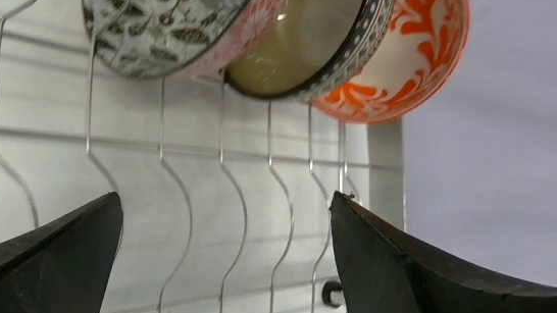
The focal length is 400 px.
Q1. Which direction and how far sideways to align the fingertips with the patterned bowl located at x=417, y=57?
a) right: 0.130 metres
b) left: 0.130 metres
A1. a) right: 0.130 metres

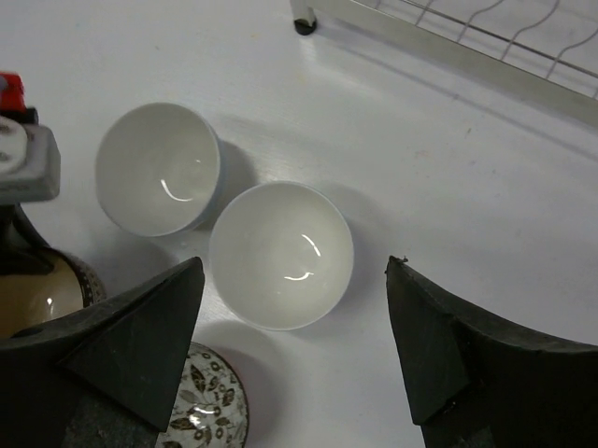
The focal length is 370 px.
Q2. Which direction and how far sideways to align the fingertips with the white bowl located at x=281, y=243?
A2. Left: 0.019 metres.

